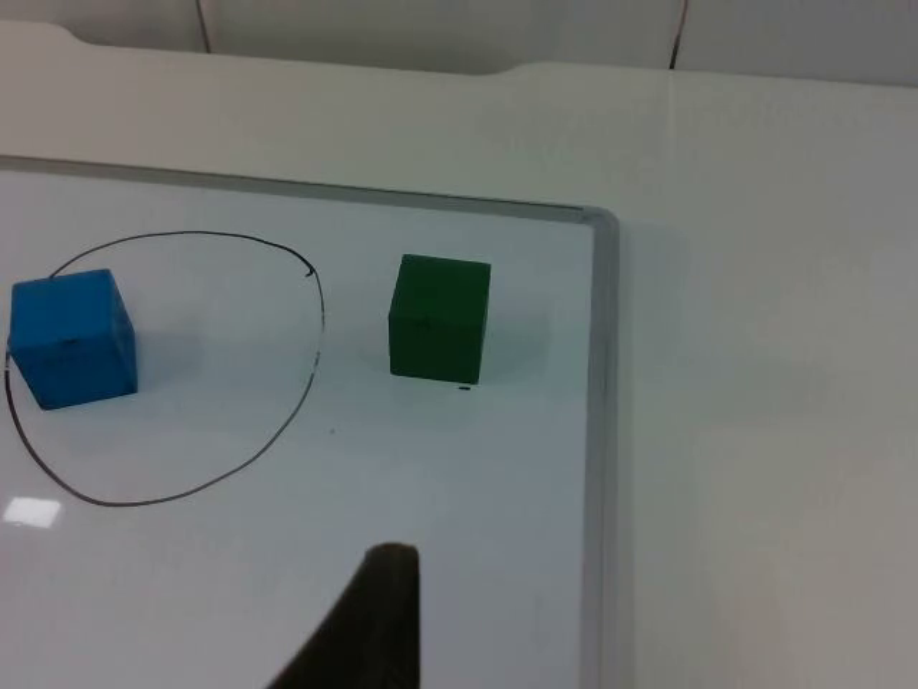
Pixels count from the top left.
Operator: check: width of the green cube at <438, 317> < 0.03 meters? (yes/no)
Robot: no
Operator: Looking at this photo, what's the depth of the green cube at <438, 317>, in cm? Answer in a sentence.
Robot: The green cube at <438, 317> has a depth from the camera of 44.6 centimeters.
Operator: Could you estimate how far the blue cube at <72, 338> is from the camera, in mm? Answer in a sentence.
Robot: The estimated depth of the blue cube at <72, 338> from the camera is 432 millimeters.
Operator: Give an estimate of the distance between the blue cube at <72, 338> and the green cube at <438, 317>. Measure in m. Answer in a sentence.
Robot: Between the blue cube at <72, 338> and the green cube at <438, 317>, the distance is 0.180 meters.
